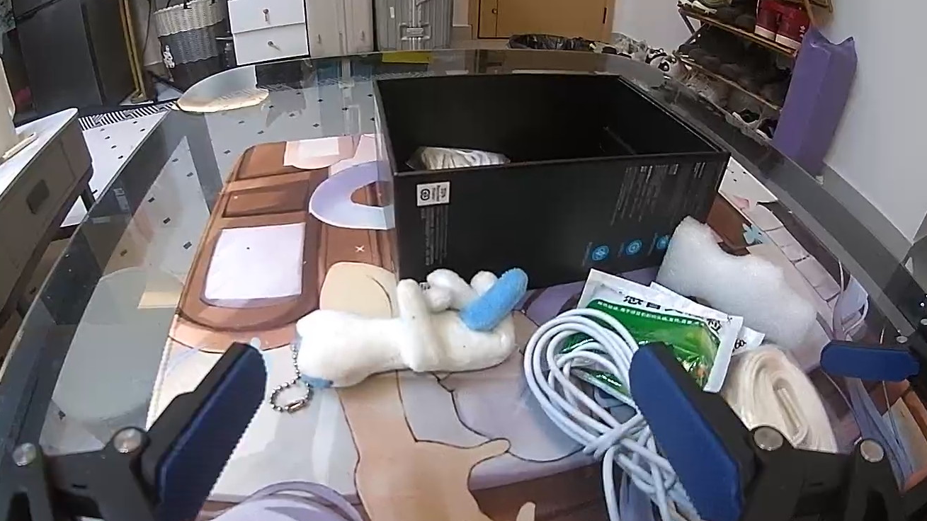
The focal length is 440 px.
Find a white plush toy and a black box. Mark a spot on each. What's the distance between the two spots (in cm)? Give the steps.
White plush toy: pixel (453, 325), depth: about 17.3 cm
Black box: pixel (603, 175), depth: about 18.4 cm
Difference across the image: about 9.1 cm
Depth difference = 18.4 - 17.3 = 1.1 cm
Distance = sqrt(difference across the image^2 + depth difference^2) = sqrt(9.1^2 + 1.1^2) = 9.2 cm
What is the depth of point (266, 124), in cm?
38.9
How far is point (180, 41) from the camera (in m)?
1.646
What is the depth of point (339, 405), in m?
0.163
